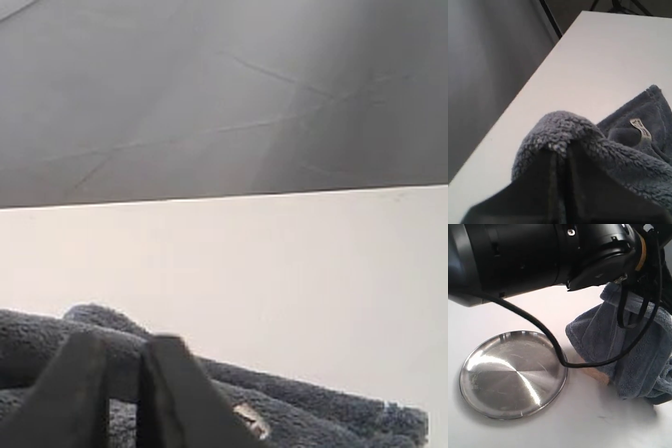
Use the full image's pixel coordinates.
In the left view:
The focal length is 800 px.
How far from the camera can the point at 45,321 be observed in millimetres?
338

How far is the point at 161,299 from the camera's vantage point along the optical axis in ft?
1.506

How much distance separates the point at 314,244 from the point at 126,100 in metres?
0.328

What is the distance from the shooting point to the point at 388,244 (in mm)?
508

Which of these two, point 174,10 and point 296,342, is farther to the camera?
point 174,10

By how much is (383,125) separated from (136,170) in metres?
0.240

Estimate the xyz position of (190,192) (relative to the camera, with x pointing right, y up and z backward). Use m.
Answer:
(-0.034, 0.032, -0.813)

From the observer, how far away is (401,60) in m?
0.772

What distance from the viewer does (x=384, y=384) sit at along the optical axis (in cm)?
38.6

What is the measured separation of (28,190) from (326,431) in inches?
20.80

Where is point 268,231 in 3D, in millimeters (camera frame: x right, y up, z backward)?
(29, -5, -530)

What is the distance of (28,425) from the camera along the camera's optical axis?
86mm

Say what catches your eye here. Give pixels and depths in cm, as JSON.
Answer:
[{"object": "white backdrop", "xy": [246, 46], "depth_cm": 75.7}]

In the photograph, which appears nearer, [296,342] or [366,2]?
[296,342]

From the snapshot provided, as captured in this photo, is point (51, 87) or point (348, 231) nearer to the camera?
point (348, 231)

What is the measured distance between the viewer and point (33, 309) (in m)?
0.453

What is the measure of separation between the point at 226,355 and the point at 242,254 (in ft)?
0.353

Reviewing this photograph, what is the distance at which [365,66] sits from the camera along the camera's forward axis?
2.528ft
